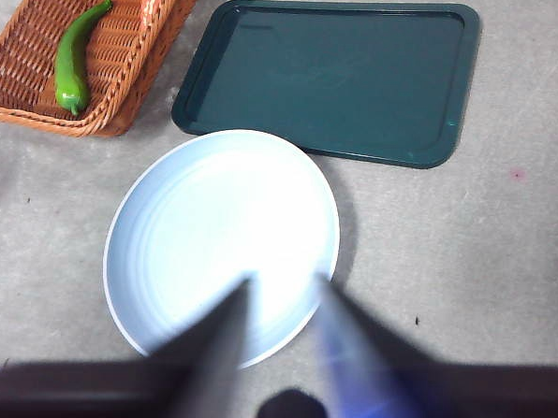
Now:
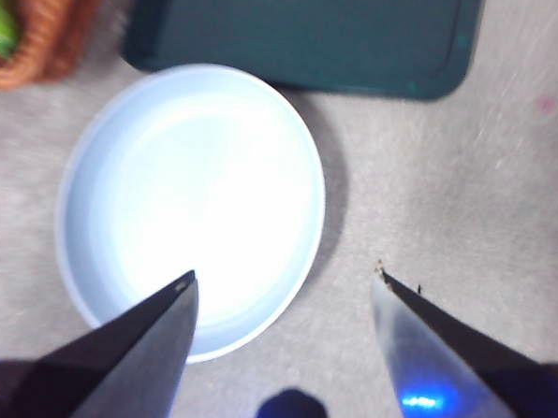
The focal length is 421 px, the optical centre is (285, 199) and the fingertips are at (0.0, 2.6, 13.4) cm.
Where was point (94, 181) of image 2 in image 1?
[138, 220]
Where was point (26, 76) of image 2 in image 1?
[98, 127]
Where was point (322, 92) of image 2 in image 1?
[337, 156]
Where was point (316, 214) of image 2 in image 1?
[331, 253]
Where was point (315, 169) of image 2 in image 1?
[331, 215]
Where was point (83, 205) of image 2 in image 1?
[127, 240]
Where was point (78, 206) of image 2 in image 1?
[123, 238]
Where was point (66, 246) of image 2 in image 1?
[108, 275]
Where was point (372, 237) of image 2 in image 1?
[376, 275]
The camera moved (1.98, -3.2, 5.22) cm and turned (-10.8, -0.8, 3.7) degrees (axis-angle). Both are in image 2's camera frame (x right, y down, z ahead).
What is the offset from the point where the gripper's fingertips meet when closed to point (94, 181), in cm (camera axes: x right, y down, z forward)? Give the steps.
Match in image 1: (138, 220)
Lens distortion: small
With the camera's turn undone = (138, 220) rotated by (10.8, 0.8, -3.7) degrees = (143, 150)
Parallax in x = 143 - 94 = 49 px
Pixels from centre = 143 - 285 = -142 px
Depth = (focal length * move right - pixels from centre * move ahead) / parallax = (421 * 1.98 - (-142) * 5.22) / 49 = (833.58 - (-741.24)) / 49 = 1574.82 / 49 = 32.1 cm
Right of the camera = (x - centre x) * depth / focal length = (94 - 285) * 32.1 / 421 = -14.6 cm
Down from the camera = (y - centre y) * depth / focal length = (181 - 199) * 32.1 / 421 = -1.4 cm
From the fingertips = (right, down, depth) - fingertips = (-14.6, -1.4, 32.1) - (0.0, 2.6, 13.4) = (-14.6, -4.0, 18.7) cm
If I closed now, would that point be between the fingertips? no
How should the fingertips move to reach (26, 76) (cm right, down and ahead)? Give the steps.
Match in image 1: (98, 127)
Lens distortion: small
With the camera's turn undone = (98, 127) rotated by (10.8, 0.8, -3.7) degrees = (89, 55)
Parallax in x = 89 - 26 = 63 px
Pixels from centre = 89 - 285 = -196 px
Depth = (focal length * move right - pixels from centre * move ahead) / parallax = (421 * 1.98 - (-196) * 5.22) / 63 = (833.58 - (-1023.12)) / 63 = 1856.7 / 63 = 29.5 cm
Right of the camera = (x - centre x) * depth / focal length = (26 - 285) * 29.5 / 421 = -18.1 cm
Down from the camera = (y - centre y) * depth / focal length = (76 - 199) * 29.5 / 421 = -8.6 cm
From the fingertips = (right, down, depth) - fingertips = (-18.1, -8.6, 29.5) - (0.0, 2.6, 13.4) = (-18.1, -11.2, 16.1) cm
If I closed now, would that point be between the fingertips? no
